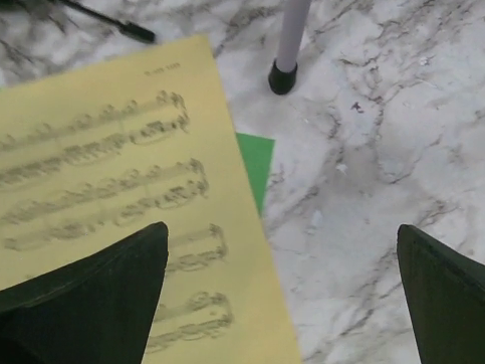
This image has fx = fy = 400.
Query: Is the yellow sheet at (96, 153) left or right of the gripper, and by how much? [inches] Use a full sentence.
Result: Lining my fingers up with the yellow sheet takes a sideways move of 6in left.
Query: Robot self-check: advance 2in in gripper direction; still short of the yellow sheet? Write 1 for yes and 0 for no.
Result: 1
